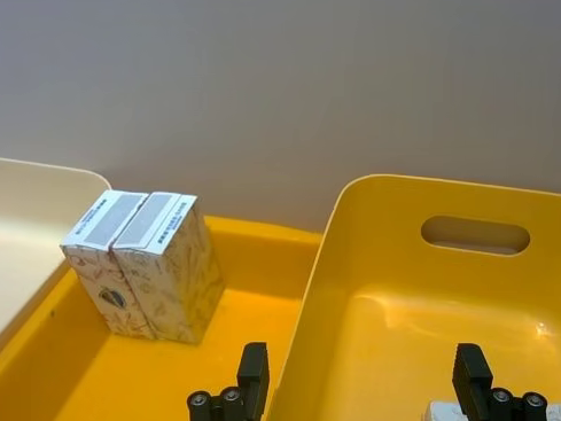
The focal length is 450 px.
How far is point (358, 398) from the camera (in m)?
0.328
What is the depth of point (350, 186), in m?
0.310
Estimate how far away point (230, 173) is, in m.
0.356
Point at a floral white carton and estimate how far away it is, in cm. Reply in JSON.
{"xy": [165, 255], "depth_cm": 28.1}
